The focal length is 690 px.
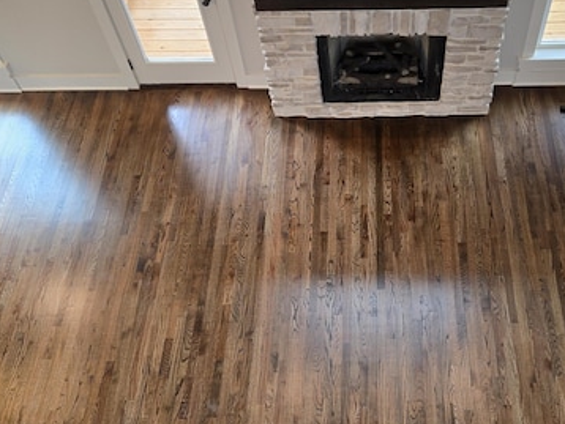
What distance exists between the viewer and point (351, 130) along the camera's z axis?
16.8 feet

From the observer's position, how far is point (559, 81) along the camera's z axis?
16.6 ft

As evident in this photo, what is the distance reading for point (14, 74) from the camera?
18.4 feet

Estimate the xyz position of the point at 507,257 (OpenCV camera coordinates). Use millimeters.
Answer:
(1463, 299, 4371)

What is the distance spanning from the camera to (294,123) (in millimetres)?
5224

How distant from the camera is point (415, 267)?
4.42 metres

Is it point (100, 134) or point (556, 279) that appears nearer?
point (556, 279)

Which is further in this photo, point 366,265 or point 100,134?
point 100,134

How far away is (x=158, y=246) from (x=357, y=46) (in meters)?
2.03

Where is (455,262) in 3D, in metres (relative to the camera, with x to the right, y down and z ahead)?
(1.12, 0.33, 4.40)

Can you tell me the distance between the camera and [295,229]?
15.4 feet

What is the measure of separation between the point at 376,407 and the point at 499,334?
87 centimetres

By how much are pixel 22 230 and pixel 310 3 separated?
8.17 feet

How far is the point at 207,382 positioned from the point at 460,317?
5.15 feet

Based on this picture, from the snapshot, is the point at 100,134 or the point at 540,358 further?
the point at 100,134

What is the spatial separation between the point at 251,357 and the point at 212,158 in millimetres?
1592

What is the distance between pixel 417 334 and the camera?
416 cm

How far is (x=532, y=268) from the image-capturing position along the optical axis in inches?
169

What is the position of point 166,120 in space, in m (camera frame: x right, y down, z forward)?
(-0.87, -0.70, 5.38)

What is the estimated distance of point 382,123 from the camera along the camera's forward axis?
16.8ft

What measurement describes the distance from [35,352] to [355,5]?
114 inches
